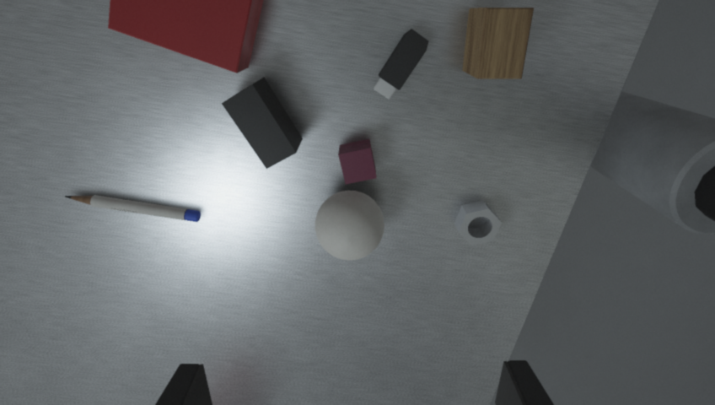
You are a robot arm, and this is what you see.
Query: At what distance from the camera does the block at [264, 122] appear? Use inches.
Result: 11.1
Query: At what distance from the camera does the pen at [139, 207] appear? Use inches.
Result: 13.4
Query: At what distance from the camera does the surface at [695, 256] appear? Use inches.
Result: 48.5
